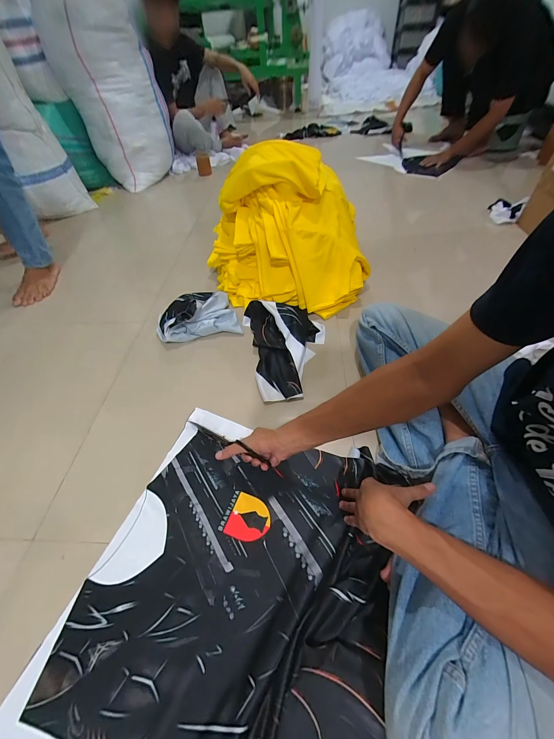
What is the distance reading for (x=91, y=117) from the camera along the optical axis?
160.9 centimetres

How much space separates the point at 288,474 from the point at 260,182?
795mm

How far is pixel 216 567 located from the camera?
0.476 m

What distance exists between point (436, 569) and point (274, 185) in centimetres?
91.6

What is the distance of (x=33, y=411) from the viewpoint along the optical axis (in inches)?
43.34

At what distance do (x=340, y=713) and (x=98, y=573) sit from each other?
412 mm

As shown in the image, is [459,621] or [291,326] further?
[291,326]

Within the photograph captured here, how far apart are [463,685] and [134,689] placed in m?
0.415

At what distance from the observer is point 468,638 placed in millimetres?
301

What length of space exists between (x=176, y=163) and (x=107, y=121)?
0.394 m

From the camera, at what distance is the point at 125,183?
5.862 ft

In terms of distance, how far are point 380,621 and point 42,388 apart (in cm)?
130.6

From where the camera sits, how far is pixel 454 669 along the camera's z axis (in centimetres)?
28.1

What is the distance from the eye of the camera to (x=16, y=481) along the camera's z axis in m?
1.043

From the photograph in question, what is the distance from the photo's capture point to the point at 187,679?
0.393 metres

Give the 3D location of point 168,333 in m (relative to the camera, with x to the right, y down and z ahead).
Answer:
(-0.304, -0.101, 0.799)

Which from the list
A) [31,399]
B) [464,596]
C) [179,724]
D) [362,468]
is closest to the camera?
[464,596]

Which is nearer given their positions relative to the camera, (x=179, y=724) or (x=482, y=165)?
(x=179, y=724)

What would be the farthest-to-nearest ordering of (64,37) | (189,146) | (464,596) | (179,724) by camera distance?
(189,146), (64,37), (179,724), (464,596)

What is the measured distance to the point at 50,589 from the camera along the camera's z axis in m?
0.484

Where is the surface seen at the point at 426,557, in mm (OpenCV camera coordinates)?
(168, 211, 321)

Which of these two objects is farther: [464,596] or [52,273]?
[52,273]

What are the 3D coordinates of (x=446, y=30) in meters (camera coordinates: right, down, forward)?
(1.030, -2.056, 1.733)
